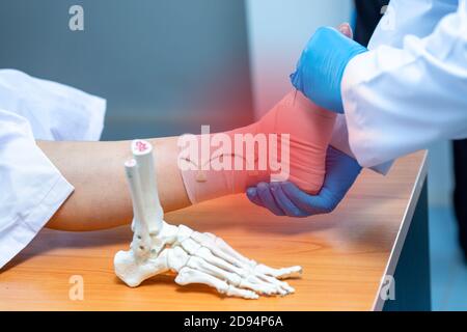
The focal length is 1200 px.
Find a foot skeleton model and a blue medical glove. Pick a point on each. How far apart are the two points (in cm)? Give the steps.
Foot skeleton model: pixel (185, 246), depth ≈ 143.8 cm
Blue medical glove: pixel (306, 201), depth ≈ 155.4 cm
Offset across the image ≈ 16.0 cm
Depth offset = 155.4 - 143.8 = 11.6 cm
Distance = √(offset across the image² + depth offset²) = √(16.0² + 11.6²) = 19.8 cm
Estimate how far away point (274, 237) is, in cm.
157.6
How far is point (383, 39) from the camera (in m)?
1.663
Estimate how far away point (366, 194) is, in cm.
171.4
